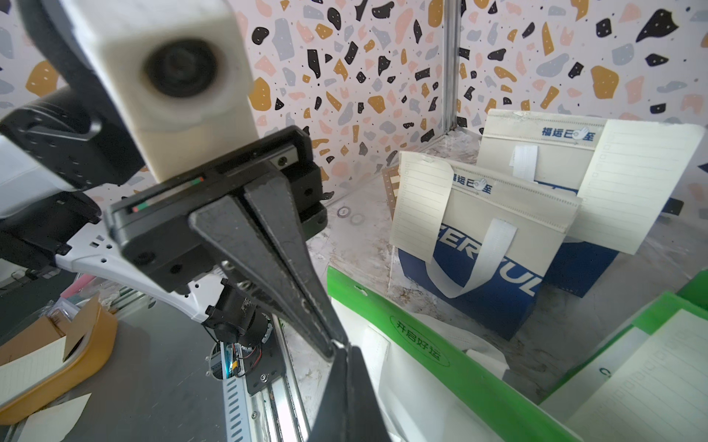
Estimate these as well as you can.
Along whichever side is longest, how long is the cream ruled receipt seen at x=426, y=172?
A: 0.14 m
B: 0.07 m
A
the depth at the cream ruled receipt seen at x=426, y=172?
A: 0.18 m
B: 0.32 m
B
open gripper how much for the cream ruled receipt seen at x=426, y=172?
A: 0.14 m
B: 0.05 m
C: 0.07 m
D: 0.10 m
C
